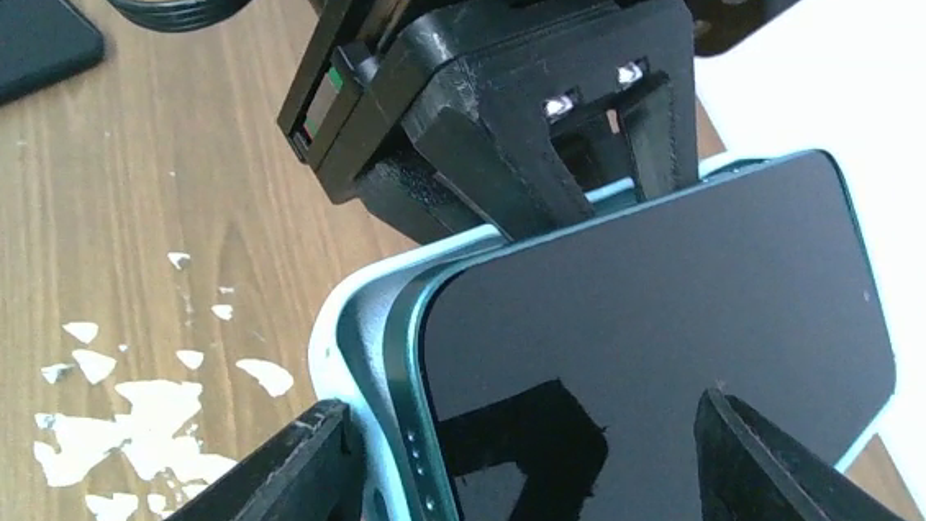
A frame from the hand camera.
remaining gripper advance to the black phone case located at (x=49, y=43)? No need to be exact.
27 cm
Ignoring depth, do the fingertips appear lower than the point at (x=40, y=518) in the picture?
no
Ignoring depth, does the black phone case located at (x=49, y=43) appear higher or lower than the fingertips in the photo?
higher
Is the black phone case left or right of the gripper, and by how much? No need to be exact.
left 25 cm
